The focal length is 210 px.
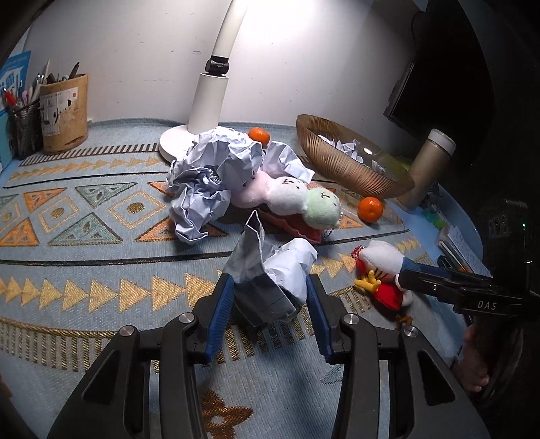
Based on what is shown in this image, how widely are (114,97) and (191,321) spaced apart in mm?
406

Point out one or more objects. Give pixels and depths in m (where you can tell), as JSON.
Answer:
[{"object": "patterned tabletop", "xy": [84, 270]}, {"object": "crumpled paper", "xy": [273, 270], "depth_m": 0.115}]

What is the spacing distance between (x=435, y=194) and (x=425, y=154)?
23.4cm

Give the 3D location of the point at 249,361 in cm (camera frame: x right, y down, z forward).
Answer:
(-1.2, 9.2, 11.9)

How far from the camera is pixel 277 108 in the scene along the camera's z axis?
0.390m

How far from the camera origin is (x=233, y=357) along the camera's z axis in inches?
4.63

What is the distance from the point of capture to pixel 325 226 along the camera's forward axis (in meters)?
0.193

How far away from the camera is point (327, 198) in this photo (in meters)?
0.194

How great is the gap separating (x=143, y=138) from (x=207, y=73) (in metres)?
0.149

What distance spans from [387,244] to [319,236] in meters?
0.081

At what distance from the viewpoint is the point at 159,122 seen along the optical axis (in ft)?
1.052

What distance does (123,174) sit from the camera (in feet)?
0.682

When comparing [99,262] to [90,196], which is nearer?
[99,262]

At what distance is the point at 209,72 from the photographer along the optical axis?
23.9 cm

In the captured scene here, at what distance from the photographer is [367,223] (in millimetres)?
299

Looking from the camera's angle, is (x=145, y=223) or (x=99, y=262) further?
(x=145, y=223)

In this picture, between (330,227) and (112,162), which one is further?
(112,162)

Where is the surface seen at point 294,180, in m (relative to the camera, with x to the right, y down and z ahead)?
(0.027, -0.045, 0.203)
